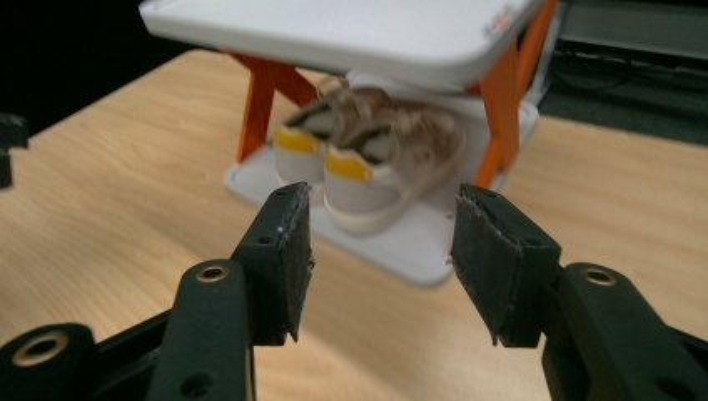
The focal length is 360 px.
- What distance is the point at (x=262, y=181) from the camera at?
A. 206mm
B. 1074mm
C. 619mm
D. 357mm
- D. 357mm
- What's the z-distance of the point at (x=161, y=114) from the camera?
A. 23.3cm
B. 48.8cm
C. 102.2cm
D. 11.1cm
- B. 48.8cm
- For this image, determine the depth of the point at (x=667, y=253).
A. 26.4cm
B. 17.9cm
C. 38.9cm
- A. 26.4cm
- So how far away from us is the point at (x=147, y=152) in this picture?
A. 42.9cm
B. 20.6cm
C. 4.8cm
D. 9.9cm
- A. 42.9cm
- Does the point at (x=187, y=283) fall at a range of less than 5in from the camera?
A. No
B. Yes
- B. Yes
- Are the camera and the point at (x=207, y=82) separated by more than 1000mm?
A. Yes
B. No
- B. No
